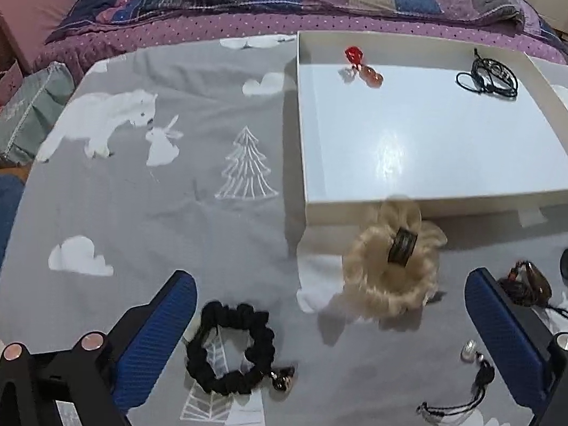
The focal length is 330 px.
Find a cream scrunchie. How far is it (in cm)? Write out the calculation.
Position in the image: (389, 289)
Opposite edges: (365, 313), (423, 221)
Apparent span = √((423 − 365)² + (313 − 221)²) = 109 px
Real span ≈ 7.7 cm
Distance = focal length × real span ÷ apparent span = 330 × 7.7 ÷ 109 = 23.3 cm
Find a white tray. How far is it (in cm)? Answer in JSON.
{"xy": [422, 138], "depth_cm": 32.0}
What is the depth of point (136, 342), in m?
0.068
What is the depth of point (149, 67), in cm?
36.9
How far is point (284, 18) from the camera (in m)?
0.990
